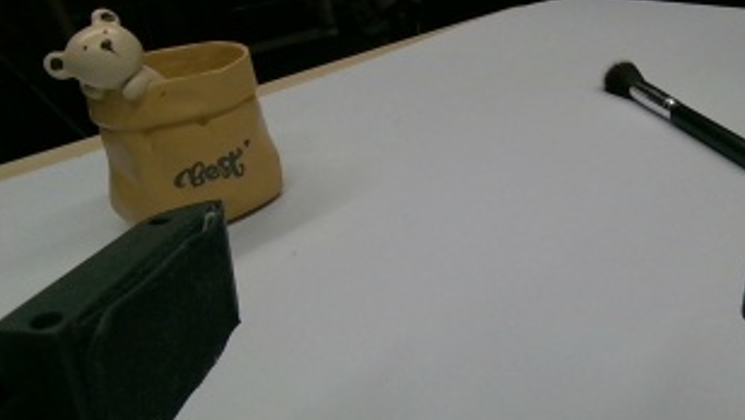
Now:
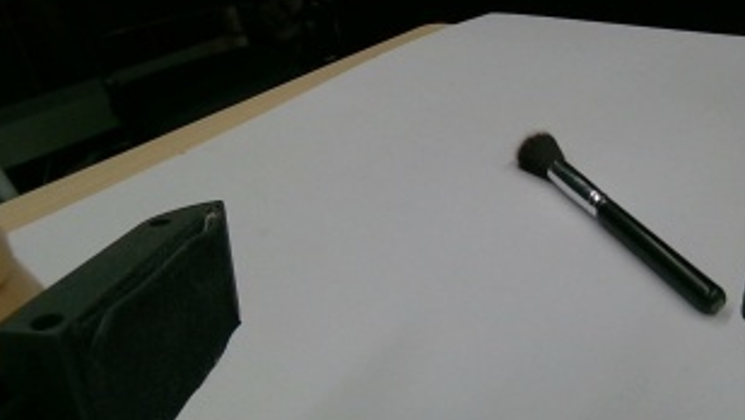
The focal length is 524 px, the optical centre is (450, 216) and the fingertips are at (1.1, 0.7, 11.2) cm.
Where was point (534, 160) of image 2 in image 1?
[618, 81]
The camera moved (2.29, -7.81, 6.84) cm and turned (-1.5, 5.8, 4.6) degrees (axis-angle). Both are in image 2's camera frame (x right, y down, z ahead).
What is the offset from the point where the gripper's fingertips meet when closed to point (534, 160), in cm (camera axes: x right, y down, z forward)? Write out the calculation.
In image 1: (618, 81)
Lens distortion: small
Without the rotation = (618, 81) rotated by (1.5, -5.8, -4.6) degrees = (551, 59)
Parallax in y = 59 - 160 = -101 px
Pixels from centre = 59 - 216 = -157 px
Depth = (focal length * move down - pixels from centre * move ahead) / parallax = (524 * (-7.81) - (-157) * 6.84) / (-101) = (-4092.44 - (-1073.88)) / (-101) = -3018.56 / (-101) = 29.9 cm
Right of the camera = (x - centre x) * depth / focal length = (534 - 450) * 29.9 / 524 = 4.8 cm
Down from the camera = (y - centre y) * depth / focal length = (160 - 216) * 29.9 / 524 = -3.2 cm
Offset = (right, down, depth) - fingertips = (4.8, -3.2, 29.9) - (1.1, 0.7, 11.2) = (3.7, -3.9, 18.7) cm
Between the fingers? no
